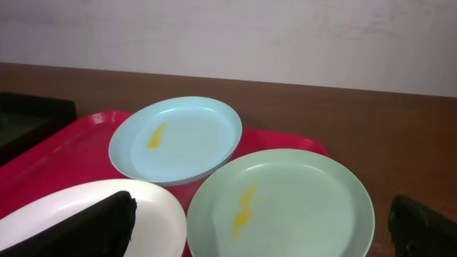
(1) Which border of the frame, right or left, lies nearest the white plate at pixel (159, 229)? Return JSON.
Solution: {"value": "left"}
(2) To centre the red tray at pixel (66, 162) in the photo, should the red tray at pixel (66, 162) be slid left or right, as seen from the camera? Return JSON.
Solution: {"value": "right"}
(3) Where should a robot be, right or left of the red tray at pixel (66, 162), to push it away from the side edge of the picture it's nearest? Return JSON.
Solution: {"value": "left"}
